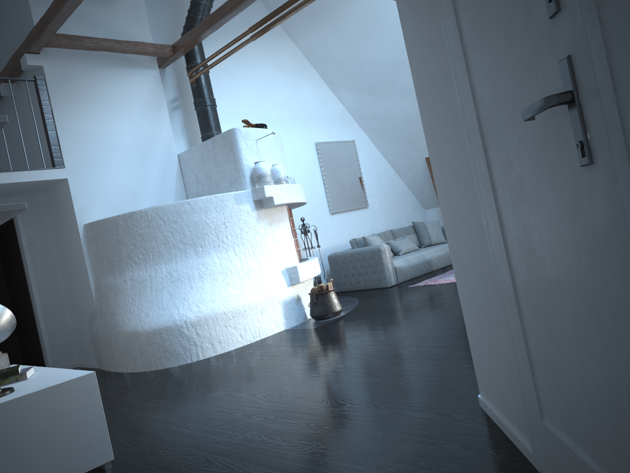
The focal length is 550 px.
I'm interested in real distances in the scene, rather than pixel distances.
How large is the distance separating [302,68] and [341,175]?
1.87 m

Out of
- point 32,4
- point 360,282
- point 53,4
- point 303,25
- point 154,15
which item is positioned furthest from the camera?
point 303,25

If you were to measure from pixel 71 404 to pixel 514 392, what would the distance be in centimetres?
211

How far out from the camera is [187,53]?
22.8 feet

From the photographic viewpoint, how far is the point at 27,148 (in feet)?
21.7

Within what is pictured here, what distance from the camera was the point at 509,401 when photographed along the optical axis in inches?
83.0

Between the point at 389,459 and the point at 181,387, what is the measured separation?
2.51m

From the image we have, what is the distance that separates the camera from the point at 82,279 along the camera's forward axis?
19.8 ft

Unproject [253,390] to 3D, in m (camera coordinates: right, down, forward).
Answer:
(-0.43, 1.06, 3.76)

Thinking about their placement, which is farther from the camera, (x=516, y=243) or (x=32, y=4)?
(x=32, y=4)

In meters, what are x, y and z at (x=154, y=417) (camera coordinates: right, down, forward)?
(-1.07, 1.20, 3.62)

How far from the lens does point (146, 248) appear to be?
18.6 ft

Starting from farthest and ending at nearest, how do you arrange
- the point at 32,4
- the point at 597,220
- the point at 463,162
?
1. the point at 32,4
2. the point at 463,162
3. the point at 597,220

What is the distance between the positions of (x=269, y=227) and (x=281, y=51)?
3.79m

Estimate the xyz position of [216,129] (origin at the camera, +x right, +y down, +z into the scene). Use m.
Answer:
(-1.26, -1.37, 6.99)

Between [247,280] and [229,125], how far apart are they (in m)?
2.89

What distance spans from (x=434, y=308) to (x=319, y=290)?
1385mm

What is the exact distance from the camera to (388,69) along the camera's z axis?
8.57 meters

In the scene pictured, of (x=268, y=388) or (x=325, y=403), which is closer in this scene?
(x=325, y=403)

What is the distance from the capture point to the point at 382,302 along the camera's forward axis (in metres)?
6.47

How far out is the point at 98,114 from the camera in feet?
20.5

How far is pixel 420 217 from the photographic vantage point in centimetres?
1065
